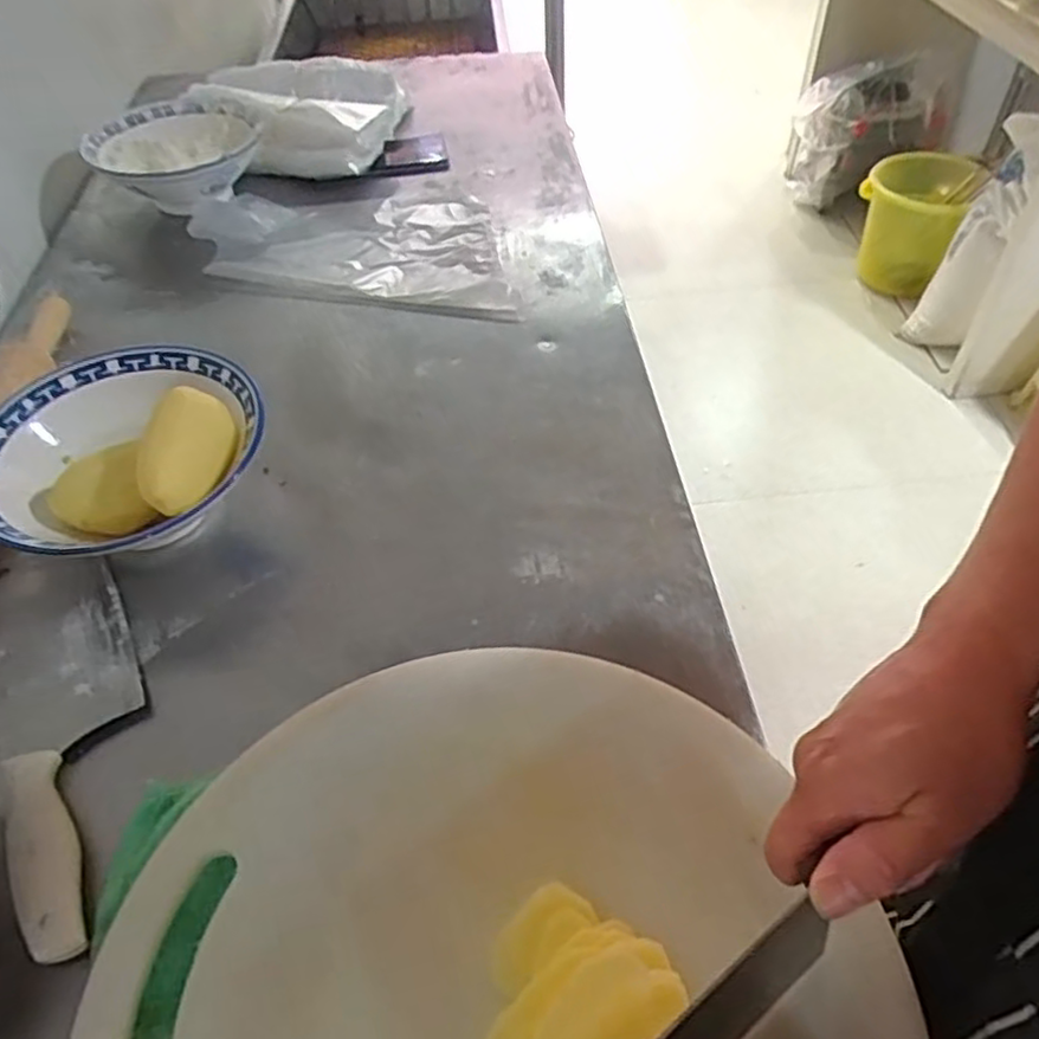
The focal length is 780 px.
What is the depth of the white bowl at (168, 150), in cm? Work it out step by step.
Edge pixels: (113, 119), (230, 192)
Physical size ≈ 15.2 cm
Apparent size = √((230 - 113)² + (192 - 119)²) = 138 px
Distance = focal length × physical size / apparent size = 780 × 15.2 / 138 = 85.9 cm
